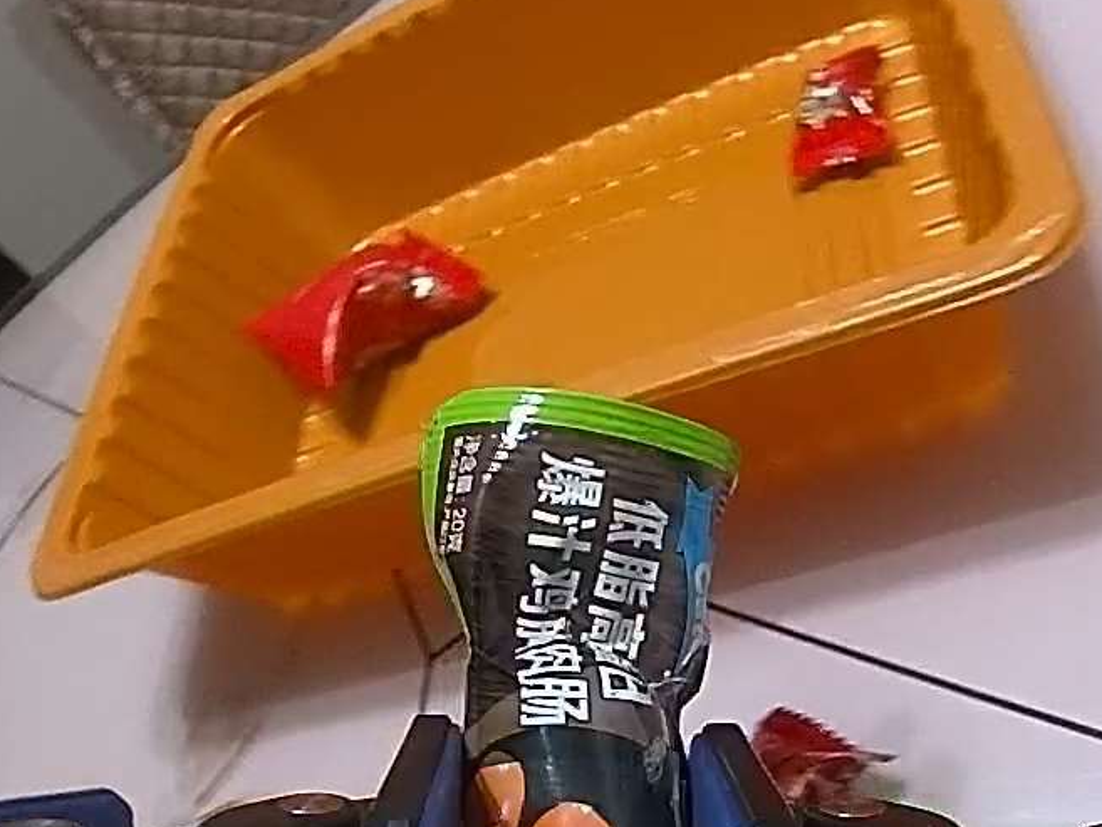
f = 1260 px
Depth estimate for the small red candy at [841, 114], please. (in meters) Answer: 0.333 meters
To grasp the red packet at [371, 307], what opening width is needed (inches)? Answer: 1.5 inches
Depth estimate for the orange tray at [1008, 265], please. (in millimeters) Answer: 208 millimeters
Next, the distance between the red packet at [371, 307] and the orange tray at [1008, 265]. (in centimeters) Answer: 22.2 centimeters
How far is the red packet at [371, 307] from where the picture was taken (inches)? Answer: 15.0 inches
